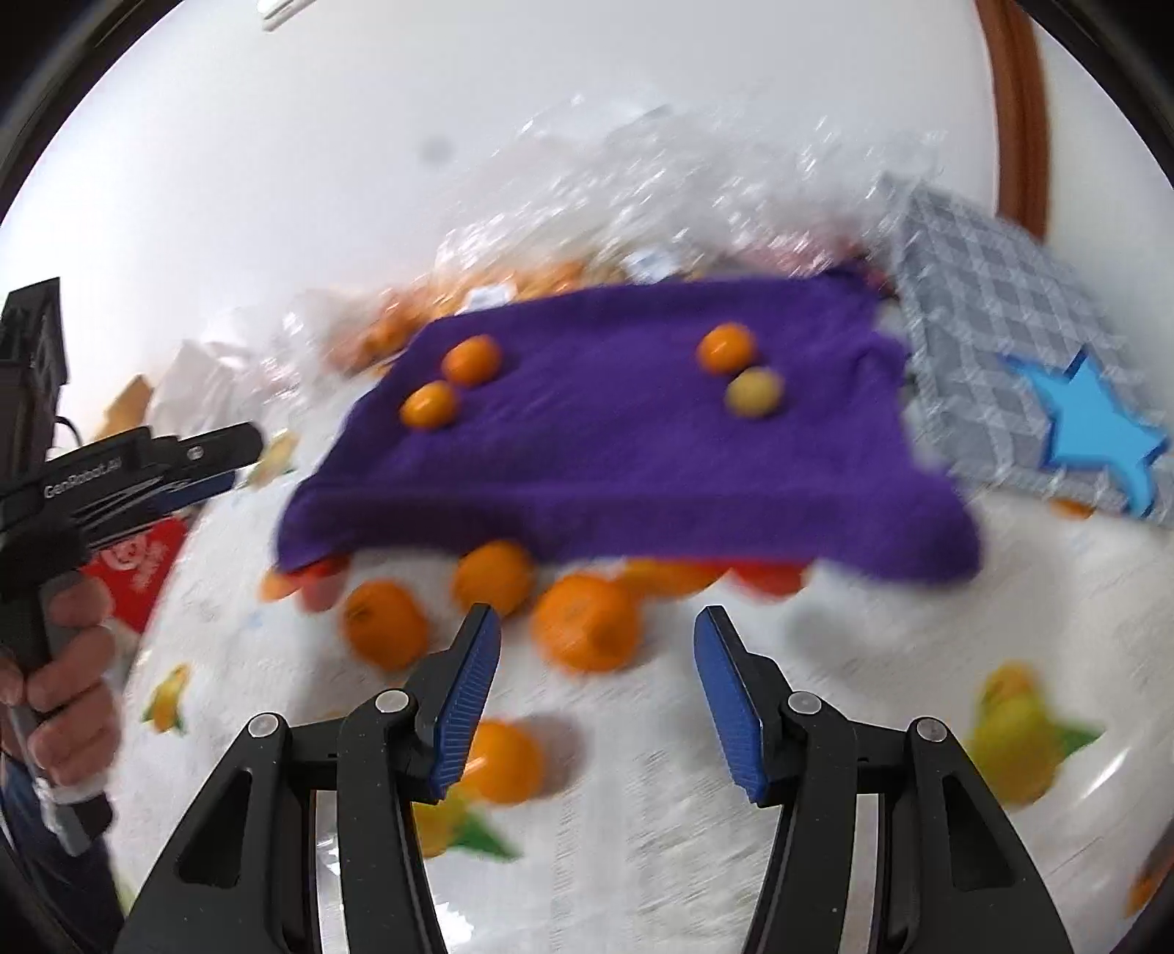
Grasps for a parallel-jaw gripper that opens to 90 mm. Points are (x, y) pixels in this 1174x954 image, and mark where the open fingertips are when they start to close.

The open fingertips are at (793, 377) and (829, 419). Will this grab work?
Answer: No

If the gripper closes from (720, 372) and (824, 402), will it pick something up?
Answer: No

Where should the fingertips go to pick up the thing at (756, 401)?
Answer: [[701, 393], [811, 429]]

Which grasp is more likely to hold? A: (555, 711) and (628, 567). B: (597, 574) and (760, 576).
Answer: A

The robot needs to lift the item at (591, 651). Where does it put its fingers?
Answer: [[526, 672], [660, 597]]

